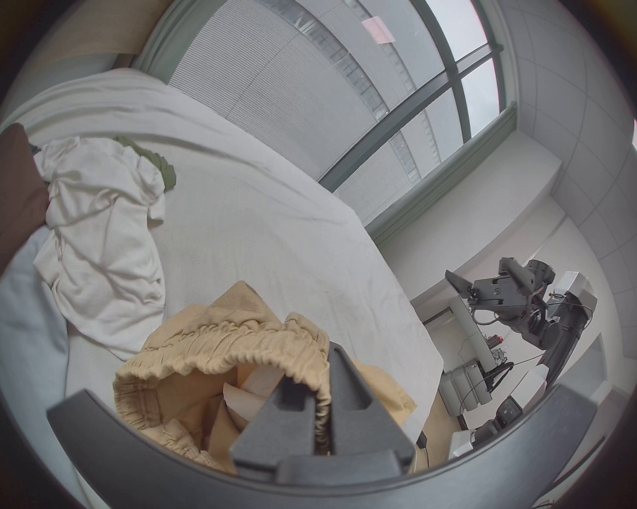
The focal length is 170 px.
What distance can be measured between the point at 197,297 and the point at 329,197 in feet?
3.607

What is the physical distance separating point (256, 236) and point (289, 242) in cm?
9.6

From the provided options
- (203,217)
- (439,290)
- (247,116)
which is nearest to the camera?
(203,217)

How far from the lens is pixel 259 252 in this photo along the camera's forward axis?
32.2cm

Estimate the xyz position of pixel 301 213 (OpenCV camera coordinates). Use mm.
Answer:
(-57, -142, 587)

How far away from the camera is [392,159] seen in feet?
4.387

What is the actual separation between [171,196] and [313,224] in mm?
438

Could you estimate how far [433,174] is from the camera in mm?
1456

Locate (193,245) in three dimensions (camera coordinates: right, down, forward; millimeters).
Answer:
(-185, -12, 222)

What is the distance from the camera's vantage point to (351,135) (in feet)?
3.873

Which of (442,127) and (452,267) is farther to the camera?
(452,267)

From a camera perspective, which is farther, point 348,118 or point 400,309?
point 348,118

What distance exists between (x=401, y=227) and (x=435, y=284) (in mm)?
754

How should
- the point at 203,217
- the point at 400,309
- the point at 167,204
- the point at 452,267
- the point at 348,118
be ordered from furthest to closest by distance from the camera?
the point at 452,267, the point at 348,118, the point at 400,309, the point at 203,217, the point at 167,204

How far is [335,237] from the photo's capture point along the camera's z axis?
2.273 feet

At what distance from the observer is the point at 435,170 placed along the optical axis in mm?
1451

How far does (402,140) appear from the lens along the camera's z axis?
1.216 m

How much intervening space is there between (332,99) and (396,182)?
990 mm

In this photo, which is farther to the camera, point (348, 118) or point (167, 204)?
point (348, 118)

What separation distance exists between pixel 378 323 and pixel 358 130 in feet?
4.517

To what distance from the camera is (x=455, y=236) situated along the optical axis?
1548mm

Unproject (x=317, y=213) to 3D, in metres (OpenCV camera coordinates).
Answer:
(0.001, -0.169, 0.716)

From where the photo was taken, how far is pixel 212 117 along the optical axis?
1.914 feet
